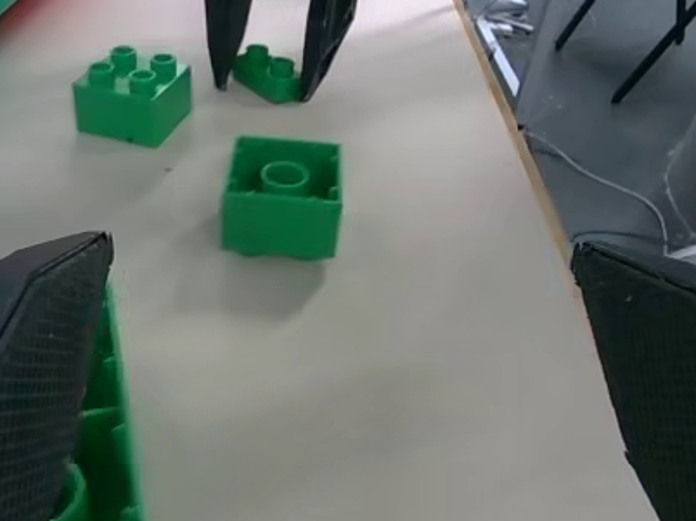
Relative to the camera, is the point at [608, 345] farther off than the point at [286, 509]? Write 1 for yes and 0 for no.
0
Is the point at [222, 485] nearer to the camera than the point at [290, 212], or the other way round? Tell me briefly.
Should be the point at [222, 485].
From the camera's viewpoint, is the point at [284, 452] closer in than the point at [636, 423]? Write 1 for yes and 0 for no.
0
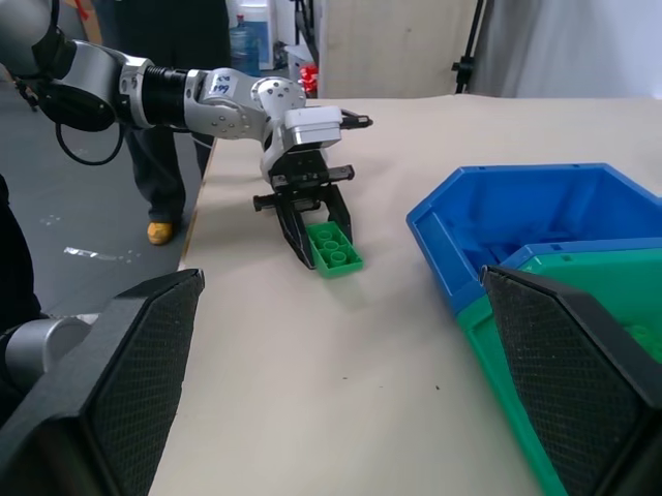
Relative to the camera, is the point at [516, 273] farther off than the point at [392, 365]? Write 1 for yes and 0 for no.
0
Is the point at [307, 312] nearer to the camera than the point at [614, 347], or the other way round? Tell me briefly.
Should be the point at [614, 347].
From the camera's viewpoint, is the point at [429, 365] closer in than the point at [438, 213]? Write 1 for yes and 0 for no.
1
